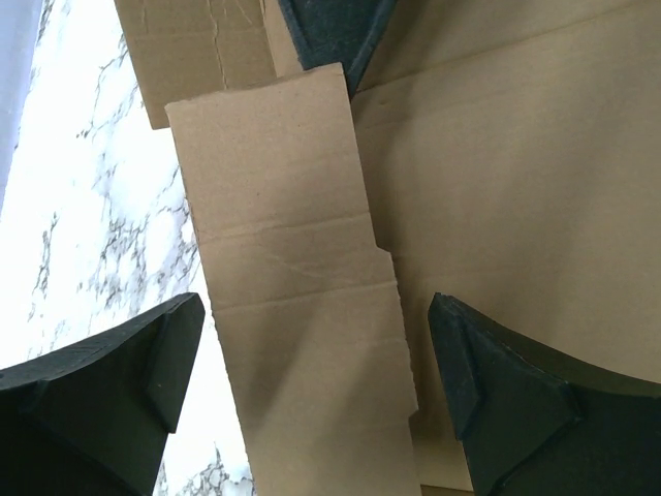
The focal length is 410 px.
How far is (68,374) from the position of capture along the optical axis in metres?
0.077

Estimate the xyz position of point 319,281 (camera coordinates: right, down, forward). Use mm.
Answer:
(-5, 9, 128)

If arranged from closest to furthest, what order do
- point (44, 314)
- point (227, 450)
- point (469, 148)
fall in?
point (469, 148), point (227, 450), point (44, 314)

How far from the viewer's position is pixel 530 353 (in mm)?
88

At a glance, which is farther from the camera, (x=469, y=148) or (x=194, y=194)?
(x=469, y=148)

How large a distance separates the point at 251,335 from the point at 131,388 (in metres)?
0.040

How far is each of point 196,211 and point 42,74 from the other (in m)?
0.294

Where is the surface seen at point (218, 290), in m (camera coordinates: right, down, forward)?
(-0.037, 0.012, 0.130)

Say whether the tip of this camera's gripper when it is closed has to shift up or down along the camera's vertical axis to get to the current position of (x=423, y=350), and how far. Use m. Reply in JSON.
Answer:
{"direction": "down", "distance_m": 0.021}

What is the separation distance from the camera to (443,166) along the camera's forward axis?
0.154 metres

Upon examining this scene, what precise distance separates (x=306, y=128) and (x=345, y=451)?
10.5cm

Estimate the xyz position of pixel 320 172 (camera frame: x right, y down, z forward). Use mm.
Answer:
(-4, -25, 124)

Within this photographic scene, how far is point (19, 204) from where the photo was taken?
338mm

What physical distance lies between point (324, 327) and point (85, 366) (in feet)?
0.221

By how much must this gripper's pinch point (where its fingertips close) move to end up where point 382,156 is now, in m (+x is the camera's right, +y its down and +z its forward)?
(0.026, -0.058, 0.015)

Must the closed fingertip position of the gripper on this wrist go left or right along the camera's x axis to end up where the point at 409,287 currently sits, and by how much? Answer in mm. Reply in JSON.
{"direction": "right", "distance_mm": 38}

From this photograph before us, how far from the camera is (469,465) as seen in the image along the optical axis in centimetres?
11.4

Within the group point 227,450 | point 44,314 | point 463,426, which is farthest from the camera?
point 44,314

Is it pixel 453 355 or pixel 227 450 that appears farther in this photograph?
pixel 227 450

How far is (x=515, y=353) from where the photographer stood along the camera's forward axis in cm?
8.8

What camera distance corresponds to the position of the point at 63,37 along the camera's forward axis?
0.302 meters

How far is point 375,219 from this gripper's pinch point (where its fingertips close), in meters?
0.045

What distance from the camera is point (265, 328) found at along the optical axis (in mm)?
130

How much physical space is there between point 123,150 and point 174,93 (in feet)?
0.460

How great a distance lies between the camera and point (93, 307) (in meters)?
0.297

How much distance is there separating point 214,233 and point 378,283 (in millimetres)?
54

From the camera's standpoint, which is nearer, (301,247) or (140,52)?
(301,247)
